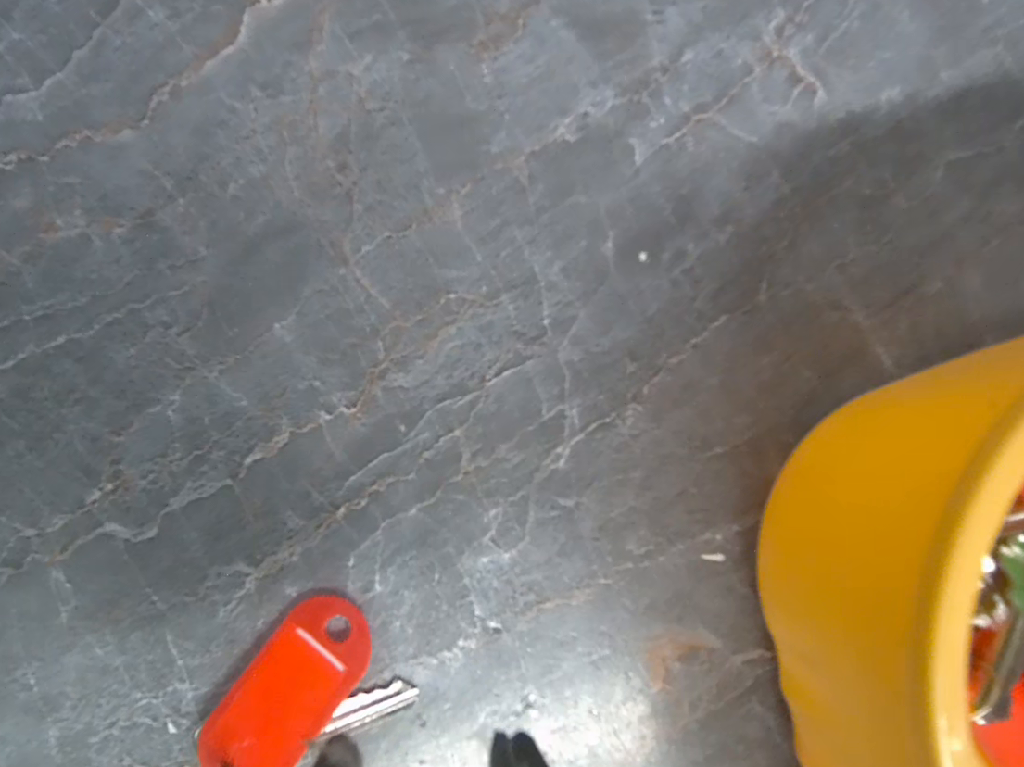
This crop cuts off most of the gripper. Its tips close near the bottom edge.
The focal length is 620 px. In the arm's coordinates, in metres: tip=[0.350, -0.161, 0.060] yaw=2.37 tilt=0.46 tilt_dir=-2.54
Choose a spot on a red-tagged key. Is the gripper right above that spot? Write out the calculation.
Red-tagged key: at (310, 666)
Spot straight below the gripper: (403, 628)
Offset right in the picture ≈ -0.023 m
Offset up in the picture ≈ -0.007 m
Picture right, in the arm's axes = (cos(yaw), sin(yaw)) = (cos(2.37), sin(2.37)) = (-0.717, 0.697)
Picture up, in the arm's axes = (-sin(yaw), cos(yaw)) = (-0.697, -0.717)
Move = offset right × picture right + offset up × picture up = -0.023 × (-0.717, 0.697) + (-0.007) × (-0.697, -0.717) = (0.021, -0.011) m
New position = tip + move = (0.350, -0.161) + (0.021, -0.011) = (0.371, -0.172) m
Distance to move = √(0.021² + (-0.011)²) = 0.024 m
Lined up (within 0.02 m)? 0.024 ≥ 0.02, so no
